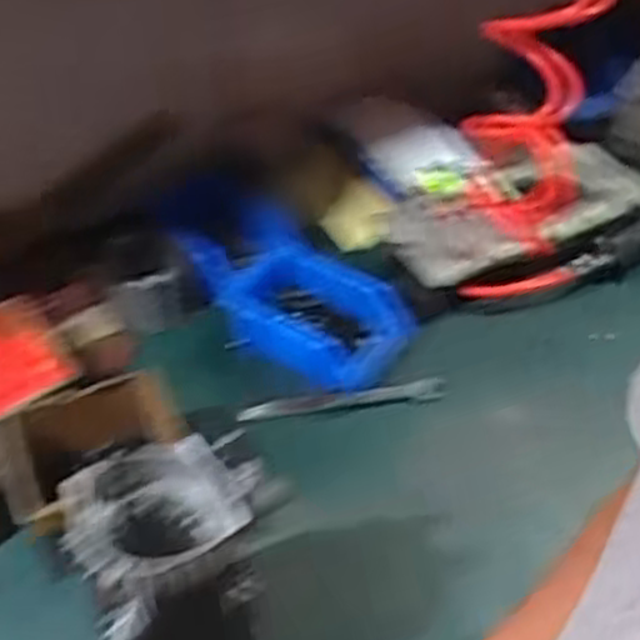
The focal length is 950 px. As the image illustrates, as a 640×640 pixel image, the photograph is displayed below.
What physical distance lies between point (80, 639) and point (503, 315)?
0.597 meters

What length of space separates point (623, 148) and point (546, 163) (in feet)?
0.425

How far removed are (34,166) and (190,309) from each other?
0.994 ft

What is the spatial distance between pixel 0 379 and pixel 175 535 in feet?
1.101

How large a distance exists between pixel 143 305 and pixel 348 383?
277mm

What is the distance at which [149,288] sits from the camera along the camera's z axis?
1131 mm

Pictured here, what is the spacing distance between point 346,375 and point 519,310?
0.241 m

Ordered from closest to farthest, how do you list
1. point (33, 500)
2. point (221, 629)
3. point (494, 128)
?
point (221, 629) → point (33, 500) → point (494, 128)

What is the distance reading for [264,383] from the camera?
108.5 centimetres

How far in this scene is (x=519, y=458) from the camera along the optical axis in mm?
994

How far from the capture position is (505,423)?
40.47 inches

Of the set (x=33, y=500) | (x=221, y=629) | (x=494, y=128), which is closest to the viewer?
(x=221, y=629)

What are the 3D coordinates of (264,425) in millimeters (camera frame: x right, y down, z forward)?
(-60, 114, 1024)

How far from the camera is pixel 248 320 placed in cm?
108.8

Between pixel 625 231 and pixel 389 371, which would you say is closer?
pixel 389 371

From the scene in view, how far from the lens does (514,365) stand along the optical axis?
3.574 feet

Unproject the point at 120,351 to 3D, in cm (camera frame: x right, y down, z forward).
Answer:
(-23.0, 3.7, 109.6)

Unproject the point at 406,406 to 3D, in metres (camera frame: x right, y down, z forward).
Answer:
(0.095, 0.095, 1.048)

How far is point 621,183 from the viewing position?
122.5cm

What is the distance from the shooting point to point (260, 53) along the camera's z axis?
1.351m

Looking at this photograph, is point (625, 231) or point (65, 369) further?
point (625, 231)

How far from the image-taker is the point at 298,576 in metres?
0.895

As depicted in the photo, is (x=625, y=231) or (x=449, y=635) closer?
(x=449, y=635)
